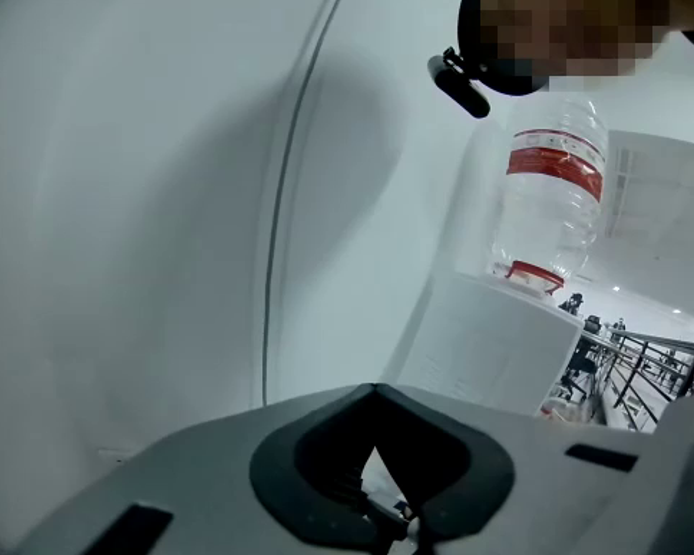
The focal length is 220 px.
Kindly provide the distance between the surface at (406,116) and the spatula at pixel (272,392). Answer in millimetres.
Spatula not found
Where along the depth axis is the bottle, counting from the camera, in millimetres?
276
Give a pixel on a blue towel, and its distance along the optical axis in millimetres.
Not in frame
